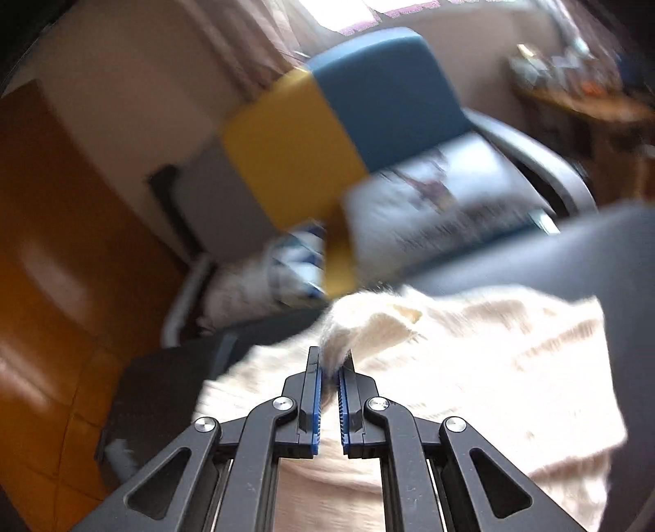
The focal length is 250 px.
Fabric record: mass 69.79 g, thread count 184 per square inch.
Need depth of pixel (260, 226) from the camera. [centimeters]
Pixel (260, 226) sits about 89.9 cm away.
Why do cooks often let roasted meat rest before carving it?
Resting helps the meat keep more of its juices when it is cut.
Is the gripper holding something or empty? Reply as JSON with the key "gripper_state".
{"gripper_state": "holding something"}
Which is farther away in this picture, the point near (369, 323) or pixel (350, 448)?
The farther one is the point near (369, 323).
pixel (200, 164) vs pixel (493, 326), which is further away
I'd go with pixel (200, 164).
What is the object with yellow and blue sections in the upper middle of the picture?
It is a chair with a grey, yellow and blue back.
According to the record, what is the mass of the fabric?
The recorded mass of the fabric is 69.79 g.
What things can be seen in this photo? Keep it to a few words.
Gripper, cream cloth, black surface, chair, cushions, curtains
